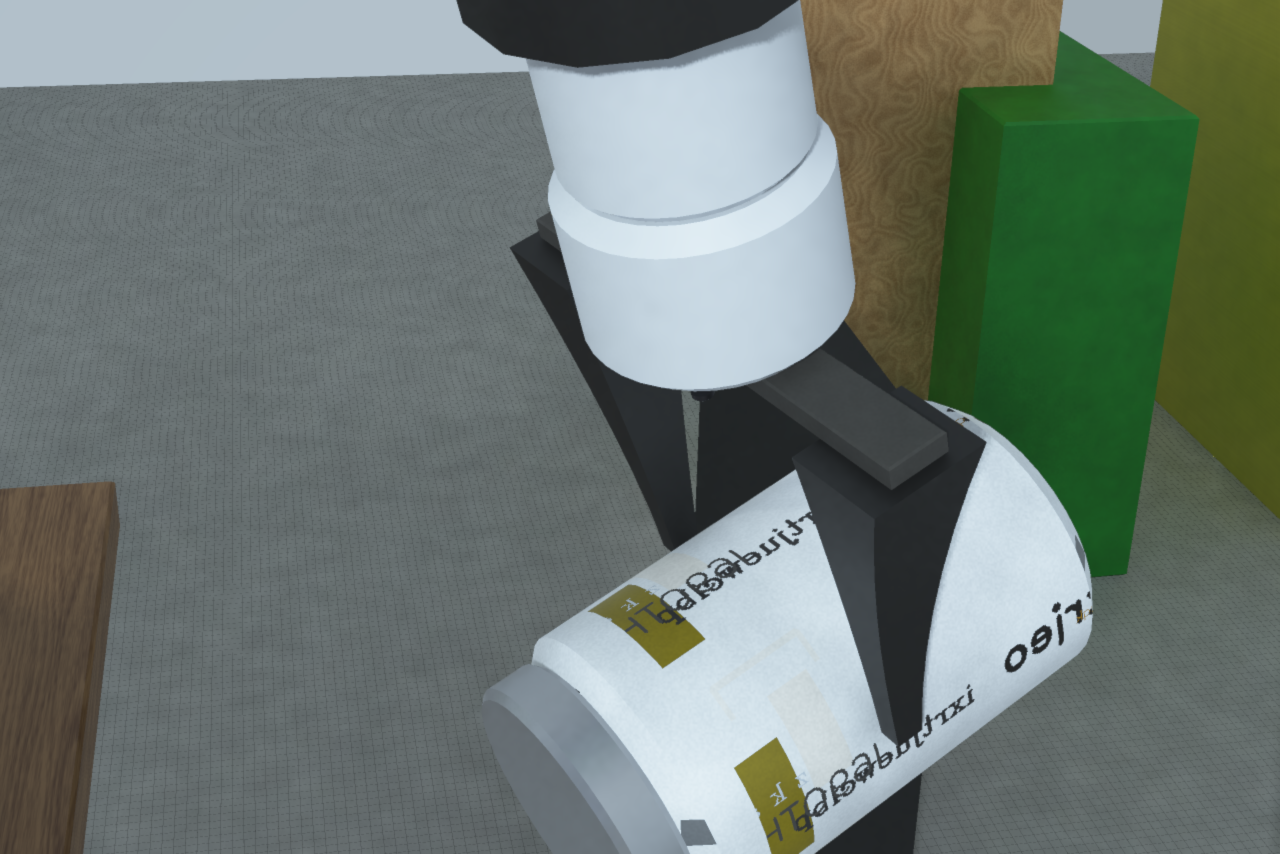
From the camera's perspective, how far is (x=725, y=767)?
424 mm

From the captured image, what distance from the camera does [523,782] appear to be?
1.538 ft

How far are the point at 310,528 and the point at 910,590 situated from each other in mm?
2495

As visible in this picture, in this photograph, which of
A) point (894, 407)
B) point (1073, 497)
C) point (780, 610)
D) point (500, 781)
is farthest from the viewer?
point (1073, 497)

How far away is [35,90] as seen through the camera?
492.6cm

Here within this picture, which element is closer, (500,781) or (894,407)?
(894,407)

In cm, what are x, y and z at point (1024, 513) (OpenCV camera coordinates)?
(9.6, 2.2, 45.8)

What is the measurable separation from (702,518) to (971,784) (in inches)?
18.40

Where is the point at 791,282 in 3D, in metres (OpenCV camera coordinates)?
(0.030, -0.029, 0.365)

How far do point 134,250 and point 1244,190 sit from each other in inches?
87.78

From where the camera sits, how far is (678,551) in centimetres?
46.8

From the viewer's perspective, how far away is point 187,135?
15.086ft

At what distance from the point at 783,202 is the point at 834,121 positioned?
2.210 m

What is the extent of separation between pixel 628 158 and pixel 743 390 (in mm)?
1718

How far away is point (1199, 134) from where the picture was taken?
308.0cm

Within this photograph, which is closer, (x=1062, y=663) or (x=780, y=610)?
(x=780, y=610)

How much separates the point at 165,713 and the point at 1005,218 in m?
1.276

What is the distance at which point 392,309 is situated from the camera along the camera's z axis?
361.3 cm

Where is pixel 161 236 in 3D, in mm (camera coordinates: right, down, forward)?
(-1026, -408, 3950)

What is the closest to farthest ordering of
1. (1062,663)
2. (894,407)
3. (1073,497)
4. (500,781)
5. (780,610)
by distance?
(894,407) → (780,610) → (1062,663) → (500,781) → (1073,497)

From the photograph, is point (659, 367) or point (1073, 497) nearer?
point (659, 367)

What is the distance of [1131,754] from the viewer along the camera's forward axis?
2.344 m

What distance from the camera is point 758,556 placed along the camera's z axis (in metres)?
0.451
